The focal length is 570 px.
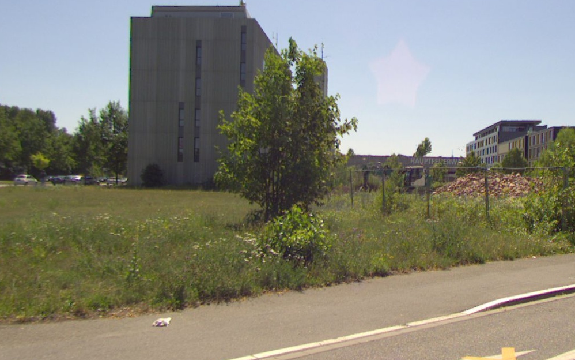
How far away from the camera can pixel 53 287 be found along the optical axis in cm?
726

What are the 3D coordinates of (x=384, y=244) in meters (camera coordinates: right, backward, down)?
(1.87, -10.84, 1.19)

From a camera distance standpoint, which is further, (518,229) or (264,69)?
(264,69)

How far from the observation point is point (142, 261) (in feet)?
27.6

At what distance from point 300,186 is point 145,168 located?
6562cm

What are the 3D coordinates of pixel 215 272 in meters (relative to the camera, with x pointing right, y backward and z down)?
(-0.98, -8.05, 1.22)

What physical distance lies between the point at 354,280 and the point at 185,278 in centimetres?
266

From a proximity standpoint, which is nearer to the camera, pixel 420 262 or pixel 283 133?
pixel 420 262

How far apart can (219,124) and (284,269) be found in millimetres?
9712

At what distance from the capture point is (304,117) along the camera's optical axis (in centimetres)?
1771

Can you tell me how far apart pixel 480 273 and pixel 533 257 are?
2.77 metres

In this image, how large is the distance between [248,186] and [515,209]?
8080 mm

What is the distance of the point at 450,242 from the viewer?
1089 cm

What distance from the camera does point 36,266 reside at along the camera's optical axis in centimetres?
856

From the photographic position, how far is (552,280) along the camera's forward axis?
8674 millimetres

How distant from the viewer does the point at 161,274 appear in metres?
8.09

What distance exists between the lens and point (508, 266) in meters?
10.1

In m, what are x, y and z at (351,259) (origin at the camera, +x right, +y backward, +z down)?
(1.03, -9.00, 1.21)

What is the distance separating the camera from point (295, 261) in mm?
8790

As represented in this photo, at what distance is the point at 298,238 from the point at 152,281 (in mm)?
2348

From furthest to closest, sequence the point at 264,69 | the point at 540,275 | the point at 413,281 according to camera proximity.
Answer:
the point at 264,69
the point at 540,275
the point at 413,281

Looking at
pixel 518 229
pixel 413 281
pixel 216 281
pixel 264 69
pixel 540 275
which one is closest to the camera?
pixel 216 281
